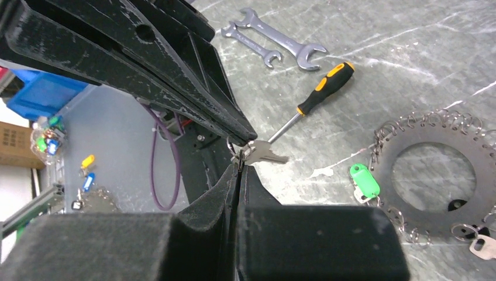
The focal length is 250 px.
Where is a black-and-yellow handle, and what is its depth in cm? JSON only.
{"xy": [338, 76], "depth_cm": 36.9}
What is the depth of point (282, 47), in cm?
45.9
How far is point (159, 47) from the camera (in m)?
0.126
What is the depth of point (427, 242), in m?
0.298
